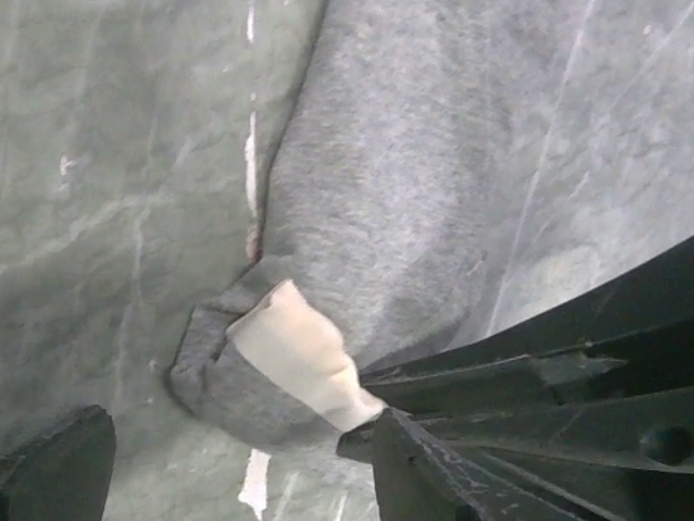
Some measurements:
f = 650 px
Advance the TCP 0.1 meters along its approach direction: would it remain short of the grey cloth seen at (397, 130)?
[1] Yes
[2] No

2

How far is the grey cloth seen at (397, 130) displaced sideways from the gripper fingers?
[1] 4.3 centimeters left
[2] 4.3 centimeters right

2

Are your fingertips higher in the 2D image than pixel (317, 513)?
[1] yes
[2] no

1

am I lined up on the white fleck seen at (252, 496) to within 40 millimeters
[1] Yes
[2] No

2

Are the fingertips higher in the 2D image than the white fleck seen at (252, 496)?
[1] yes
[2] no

1

